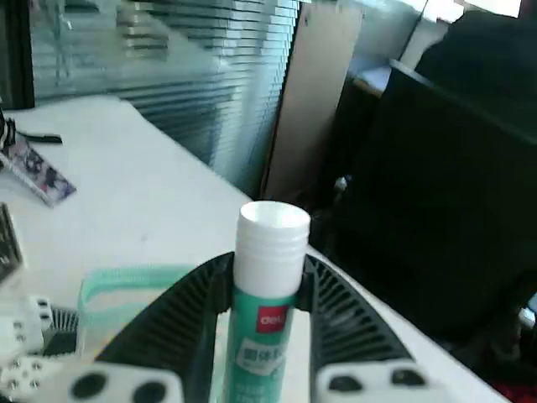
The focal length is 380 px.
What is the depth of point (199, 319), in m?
0.098
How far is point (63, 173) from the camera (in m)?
0.568
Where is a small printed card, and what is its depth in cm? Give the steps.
Location: (38, 172)
Edges: (7, 144), (63, 199)
Size in pixels = sqrt((63 - 7)**2 + (199 - 144)**2) = 78 px
Physical size ~ 10.1 cm
Distance = focal length * physical size / size in pixels = 380 * 10.1 / 78 = 49.2 cm
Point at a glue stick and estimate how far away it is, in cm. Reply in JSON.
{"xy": [267, 278], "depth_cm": 12.0}
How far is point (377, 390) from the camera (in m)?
0.072
